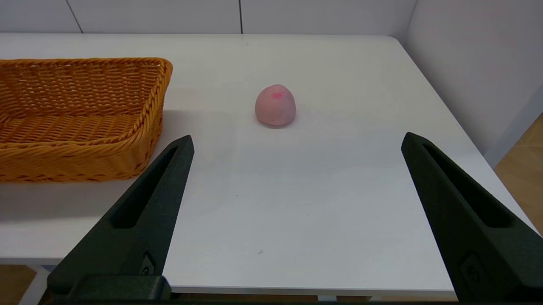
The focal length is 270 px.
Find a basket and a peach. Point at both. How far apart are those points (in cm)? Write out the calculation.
Basket: at (80, 122), depth ≈ 39.7 cm
Peach: at (275, 104), depth ≈ 37.4 cm
Difference across the image ≈ 28.5 cm
Depth difference = 39.7 − 37.4 = 2.3 cm
Distance = √(difference across the image² + depth difference²) = √(28.5² + 2.3²) = 28.6 cm
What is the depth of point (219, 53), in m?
0.587
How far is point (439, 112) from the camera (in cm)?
42.4
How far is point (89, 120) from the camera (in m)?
0.401
